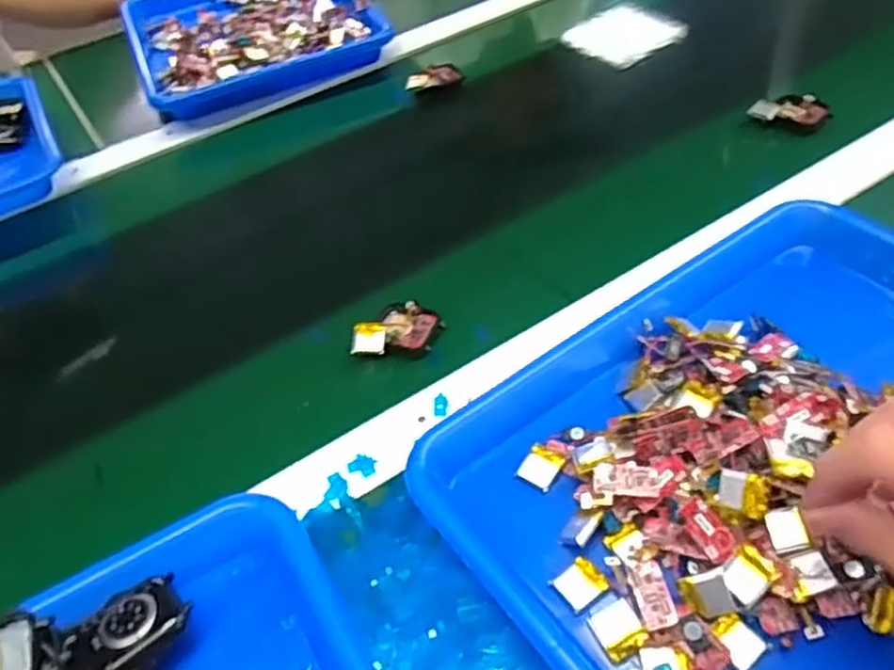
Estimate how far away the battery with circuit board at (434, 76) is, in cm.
70.1
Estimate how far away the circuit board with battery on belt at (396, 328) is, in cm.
47.1
